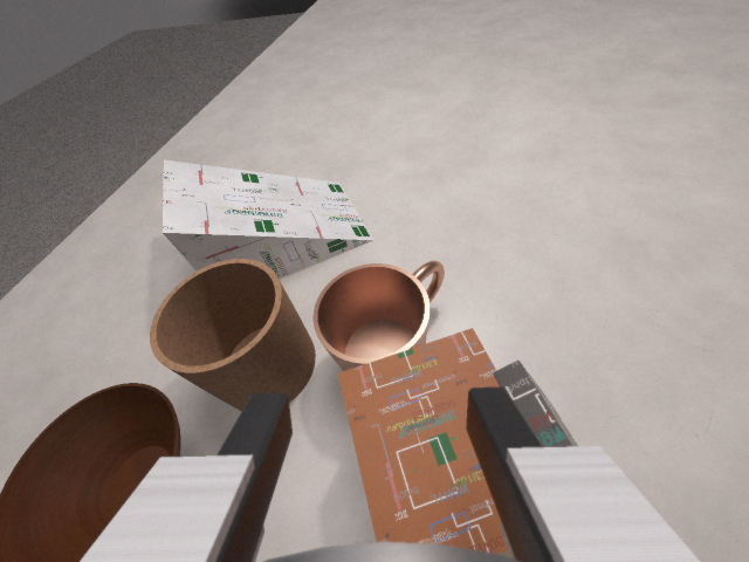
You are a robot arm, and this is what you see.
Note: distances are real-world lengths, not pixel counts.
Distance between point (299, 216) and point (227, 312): 134 mm
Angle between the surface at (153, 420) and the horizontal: 55 deg
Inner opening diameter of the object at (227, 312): 85 mm
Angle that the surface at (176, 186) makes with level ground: 30 deg
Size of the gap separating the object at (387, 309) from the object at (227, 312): 18 mm
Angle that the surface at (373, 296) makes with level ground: 85 deg
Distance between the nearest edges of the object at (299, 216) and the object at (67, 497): 113 mm
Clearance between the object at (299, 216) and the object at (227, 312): 52 mm
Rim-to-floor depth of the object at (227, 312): 92 mm
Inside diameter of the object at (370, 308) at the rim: 78 mm
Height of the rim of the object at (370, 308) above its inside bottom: 71 mm
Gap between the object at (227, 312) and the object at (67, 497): 18 mm
